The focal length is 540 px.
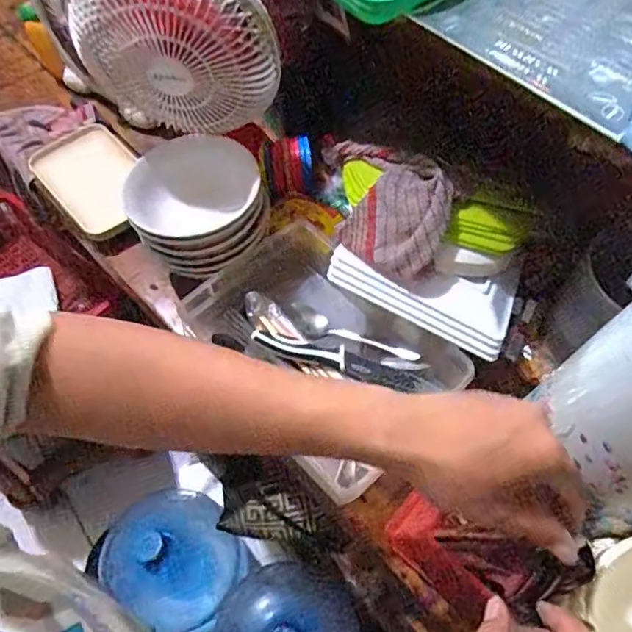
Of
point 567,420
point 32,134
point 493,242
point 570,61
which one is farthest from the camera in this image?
point 32,134

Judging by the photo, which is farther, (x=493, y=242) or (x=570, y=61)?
(x=493, y=242)

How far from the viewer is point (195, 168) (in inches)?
25.73

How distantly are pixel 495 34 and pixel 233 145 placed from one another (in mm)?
314

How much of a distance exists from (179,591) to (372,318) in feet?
2.487

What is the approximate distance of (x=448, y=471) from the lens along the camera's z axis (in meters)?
0.315

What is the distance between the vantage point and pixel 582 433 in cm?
39.8

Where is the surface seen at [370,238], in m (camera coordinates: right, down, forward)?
(0.057, -0.081, 0.563)

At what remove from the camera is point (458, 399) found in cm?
33.5

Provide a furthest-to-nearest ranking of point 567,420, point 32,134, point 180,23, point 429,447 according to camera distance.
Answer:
point 32,134 → point 180,23 → point 567,420 → point 429,447

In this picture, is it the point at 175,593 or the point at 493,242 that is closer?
the point at 493,242

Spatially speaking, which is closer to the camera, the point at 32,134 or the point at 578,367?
the point at 578,367

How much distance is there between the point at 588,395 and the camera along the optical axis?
0.400m

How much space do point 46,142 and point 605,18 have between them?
74.4 cm

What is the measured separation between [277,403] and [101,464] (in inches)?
45.86

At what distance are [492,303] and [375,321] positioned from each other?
0.432ft

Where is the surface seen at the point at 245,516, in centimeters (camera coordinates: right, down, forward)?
(-10.9, 31.3, 83.6)

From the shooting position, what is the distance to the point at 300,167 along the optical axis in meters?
0.725

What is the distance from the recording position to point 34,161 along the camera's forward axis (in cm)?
81.0

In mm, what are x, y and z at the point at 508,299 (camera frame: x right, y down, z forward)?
(210, -18, 586)

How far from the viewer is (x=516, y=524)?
0.327m

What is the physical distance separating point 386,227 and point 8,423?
37.5 centimetres

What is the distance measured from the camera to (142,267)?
705 millimetres
